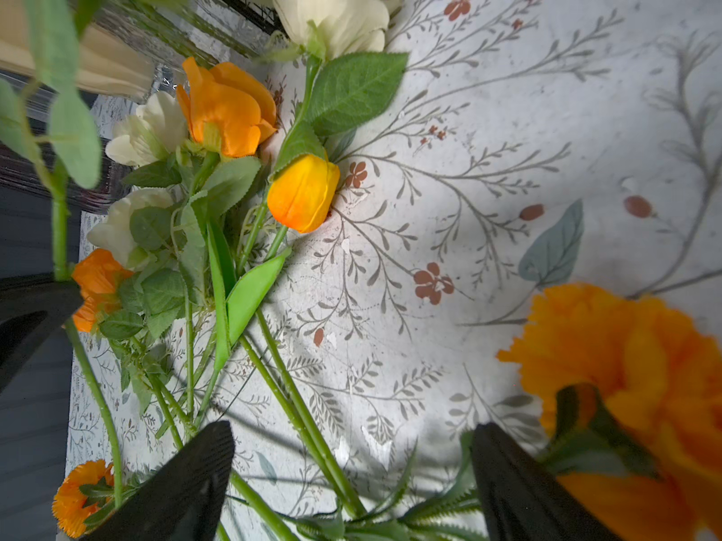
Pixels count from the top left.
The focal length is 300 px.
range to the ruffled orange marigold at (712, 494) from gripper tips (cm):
8.0
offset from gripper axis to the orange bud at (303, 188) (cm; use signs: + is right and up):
[-3.0, 4.8]
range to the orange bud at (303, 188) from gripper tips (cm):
11.9
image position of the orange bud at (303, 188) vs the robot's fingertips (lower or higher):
higher
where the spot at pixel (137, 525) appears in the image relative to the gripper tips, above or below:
below
